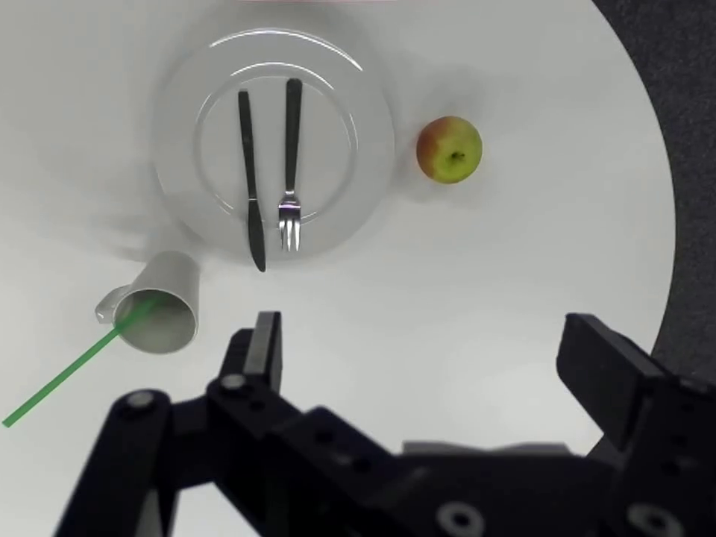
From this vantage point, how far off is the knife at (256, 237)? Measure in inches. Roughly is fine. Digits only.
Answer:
23
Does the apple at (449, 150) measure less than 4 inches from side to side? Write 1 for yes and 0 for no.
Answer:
1
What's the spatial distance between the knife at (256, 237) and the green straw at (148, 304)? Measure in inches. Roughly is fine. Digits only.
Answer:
6
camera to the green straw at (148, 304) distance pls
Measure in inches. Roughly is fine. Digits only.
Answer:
23
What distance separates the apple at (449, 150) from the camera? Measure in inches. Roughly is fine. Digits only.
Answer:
20
